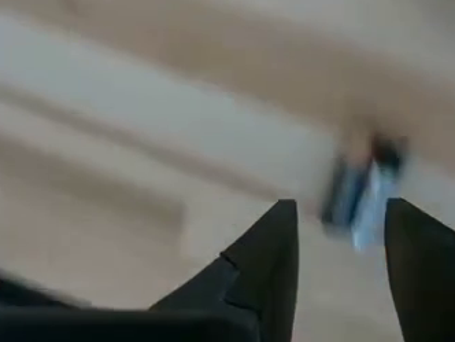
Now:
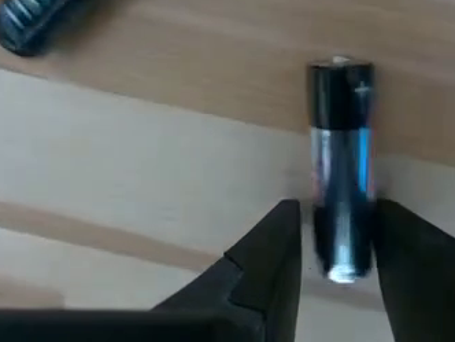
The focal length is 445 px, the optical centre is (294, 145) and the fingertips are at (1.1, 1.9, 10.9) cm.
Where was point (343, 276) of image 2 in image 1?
[364, 242]
